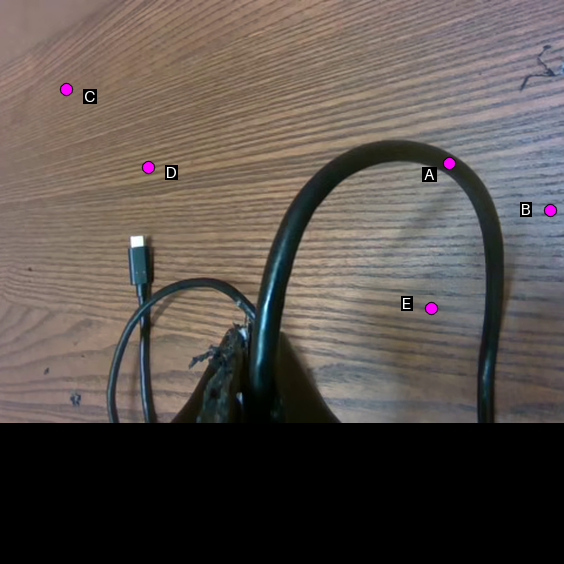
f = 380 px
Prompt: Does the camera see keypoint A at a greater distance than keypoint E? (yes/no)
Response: no

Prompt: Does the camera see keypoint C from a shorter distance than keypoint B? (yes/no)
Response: no

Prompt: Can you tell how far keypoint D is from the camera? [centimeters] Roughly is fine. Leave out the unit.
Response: 25

